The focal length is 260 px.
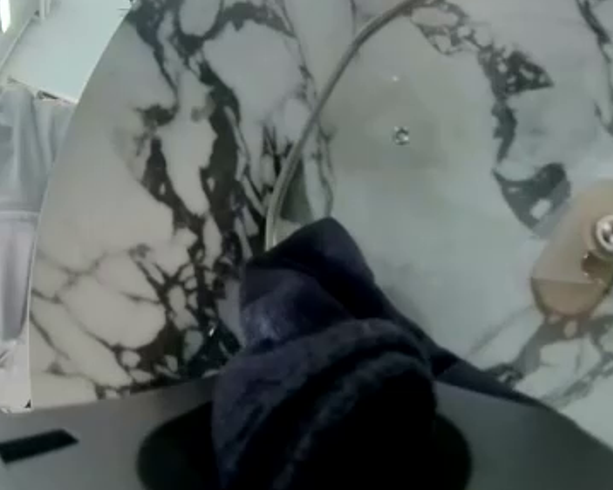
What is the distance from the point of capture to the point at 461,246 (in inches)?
5.34

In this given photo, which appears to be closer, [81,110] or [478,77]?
[81,110]

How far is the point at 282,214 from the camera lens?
0.499ft

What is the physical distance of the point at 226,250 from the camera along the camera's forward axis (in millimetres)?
126

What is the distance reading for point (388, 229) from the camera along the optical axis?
0.163 m

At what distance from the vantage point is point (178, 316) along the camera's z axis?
0.109m

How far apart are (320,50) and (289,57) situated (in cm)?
3.7

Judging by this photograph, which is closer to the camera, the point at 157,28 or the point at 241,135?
the point at 157,28

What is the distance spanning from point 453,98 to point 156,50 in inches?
6.94

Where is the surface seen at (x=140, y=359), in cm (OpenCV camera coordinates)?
(-7.2, 5.0, 9.6)

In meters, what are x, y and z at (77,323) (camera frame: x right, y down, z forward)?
(-0.084, 0.030, 0.075)

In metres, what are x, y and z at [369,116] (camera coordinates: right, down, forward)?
(0.049, -0.099, 0.182)

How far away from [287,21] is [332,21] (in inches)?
2.29

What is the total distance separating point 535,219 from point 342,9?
22.0 cm

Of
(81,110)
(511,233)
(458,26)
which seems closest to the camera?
(81,110)

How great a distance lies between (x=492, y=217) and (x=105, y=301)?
19.1cm

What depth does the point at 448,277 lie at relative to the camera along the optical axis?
13.8 cm

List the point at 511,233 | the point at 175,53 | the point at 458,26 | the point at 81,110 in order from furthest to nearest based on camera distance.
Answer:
the point at 458,26
the point at 511,233
the point at 175,53
the point at 81,110

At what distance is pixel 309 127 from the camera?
0.162 meters

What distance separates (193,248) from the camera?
4.42 inches

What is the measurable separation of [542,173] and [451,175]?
5.3 centimetres

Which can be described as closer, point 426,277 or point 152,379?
point 152,379

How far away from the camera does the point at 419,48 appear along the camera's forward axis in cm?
16.4
